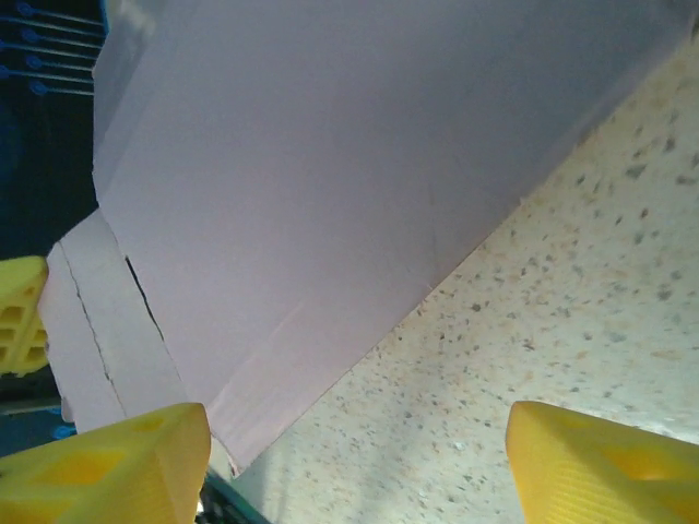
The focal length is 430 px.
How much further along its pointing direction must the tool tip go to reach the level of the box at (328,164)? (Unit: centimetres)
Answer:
Around 7.2 cm.
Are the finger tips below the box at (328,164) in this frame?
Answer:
Yes.
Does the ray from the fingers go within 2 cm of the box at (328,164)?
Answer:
No.
